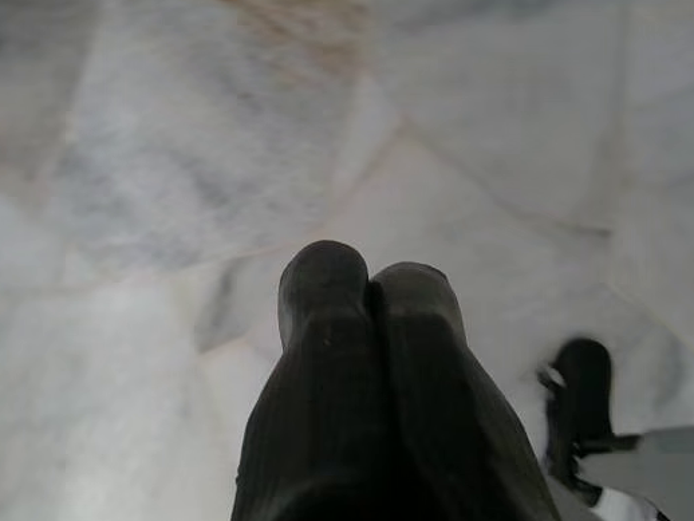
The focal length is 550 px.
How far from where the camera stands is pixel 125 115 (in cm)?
61.1

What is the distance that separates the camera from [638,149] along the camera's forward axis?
65.2 centimetres

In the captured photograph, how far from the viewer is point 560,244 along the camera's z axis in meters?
0.644

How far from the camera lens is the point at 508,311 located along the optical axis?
0.620 meters

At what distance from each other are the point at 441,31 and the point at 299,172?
0.239 metres

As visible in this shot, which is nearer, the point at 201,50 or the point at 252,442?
the point at 252,442

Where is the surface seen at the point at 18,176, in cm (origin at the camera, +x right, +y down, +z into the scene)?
(-38.1, -9.8, 60.3)

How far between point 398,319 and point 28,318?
0.647 meters

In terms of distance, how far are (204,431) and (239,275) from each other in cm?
18.2

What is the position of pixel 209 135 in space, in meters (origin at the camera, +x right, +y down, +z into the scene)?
(-0.159, -0.144, 0.614)

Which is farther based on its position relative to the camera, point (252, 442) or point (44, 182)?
point (44, 182)

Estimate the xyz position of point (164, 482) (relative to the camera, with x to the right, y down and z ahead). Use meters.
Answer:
(-0.208, 0.253, 0.598)

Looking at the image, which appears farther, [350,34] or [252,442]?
[350,34]

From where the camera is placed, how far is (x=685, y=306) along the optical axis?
0.638 m

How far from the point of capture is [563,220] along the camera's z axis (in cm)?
64.5

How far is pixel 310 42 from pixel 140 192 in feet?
0.867

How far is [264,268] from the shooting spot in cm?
60.9

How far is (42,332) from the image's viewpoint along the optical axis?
59.9 cm

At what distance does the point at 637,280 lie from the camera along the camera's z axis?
2.106 ft

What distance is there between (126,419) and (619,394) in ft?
1.867

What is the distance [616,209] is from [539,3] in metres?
0.264
